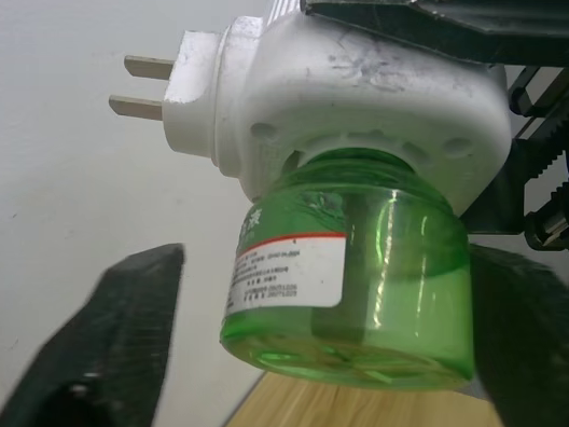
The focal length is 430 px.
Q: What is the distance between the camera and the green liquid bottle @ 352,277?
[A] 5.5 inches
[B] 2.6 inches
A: B
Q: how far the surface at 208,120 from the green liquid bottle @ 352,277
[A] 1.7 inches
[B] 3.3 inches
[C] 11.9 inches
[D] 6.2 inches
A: A
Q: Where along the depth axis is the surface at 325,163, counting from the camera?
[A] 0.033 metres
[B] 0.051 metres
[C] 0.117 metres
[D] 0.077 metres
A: D
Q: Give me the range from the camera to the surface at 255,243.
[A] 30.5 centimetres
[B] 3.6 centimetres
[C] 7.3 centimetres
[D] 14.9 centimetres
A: C
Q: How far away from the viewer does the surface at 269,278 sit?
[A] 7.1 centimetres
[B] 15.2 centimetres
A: A
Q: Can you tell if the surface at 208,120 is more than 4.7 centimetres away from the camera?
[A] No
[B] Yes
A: B
